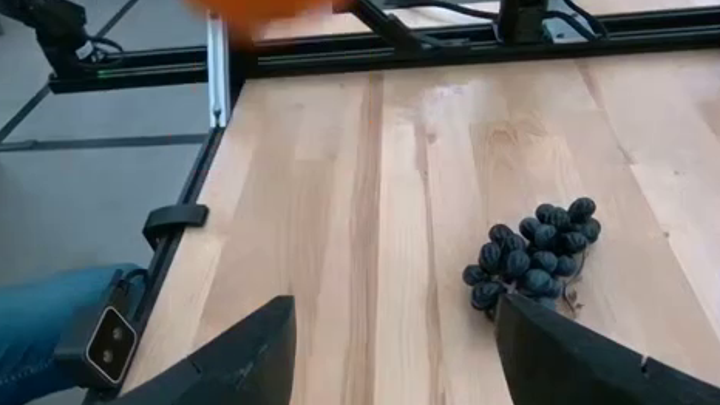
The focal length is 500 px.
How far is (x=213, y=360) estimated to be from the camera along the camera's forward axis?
7.1cm

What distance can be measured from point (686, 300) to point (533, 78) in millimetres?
321

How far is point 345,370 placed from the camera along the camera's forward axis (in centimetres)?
34.4

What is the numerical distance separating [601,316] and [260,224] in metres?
0.290

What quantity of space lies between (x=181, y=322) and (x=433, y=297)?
0.199 metres

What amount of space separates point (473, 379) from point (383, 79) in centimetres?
40.4

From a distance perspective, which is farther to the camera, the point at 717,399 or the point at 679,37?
the point at 679,37

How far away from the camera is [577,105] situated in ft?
1.800

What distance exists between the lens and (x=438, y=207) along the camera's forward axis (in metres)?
0.454

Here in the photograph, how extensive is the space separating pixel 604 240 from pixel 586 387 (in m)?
0.376

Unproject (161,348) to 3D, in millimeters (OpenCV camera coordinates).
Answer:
(-152, 111, 370)

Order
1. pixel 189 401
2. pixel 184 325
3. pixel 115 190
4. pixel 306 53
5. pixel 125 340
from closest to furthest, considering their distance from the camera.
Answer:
pixel 189 401 → pixel 125 340 → pixel 184 325 → pixel 306 53 → pixel 115 190

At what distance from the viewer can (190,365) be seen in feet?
0.228

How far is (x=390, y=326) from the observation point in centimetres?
36.7

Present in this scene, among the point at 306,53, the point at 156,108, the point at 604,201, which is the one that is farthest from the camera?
the point at 156,108

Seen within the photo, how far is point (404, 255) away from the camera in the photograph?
0.416 m

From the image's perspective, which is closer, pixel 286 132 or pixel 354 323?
pixel 354 323

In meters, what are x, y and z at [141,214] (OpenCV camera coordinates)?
(-0.780, 0.042, 1.752)

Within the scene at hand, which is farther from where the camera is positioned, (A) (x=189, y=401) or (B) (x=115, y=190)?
(B) (x=115, y=190)

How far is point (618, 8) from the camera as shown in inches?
26.59

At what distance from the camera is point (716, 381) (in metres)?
0.315

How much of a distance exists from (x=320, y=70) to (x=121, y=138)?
1770 millimetres

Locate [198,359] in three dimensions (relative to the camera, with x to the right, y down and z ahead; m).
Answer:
(-0.024, 0.023, 0.072)
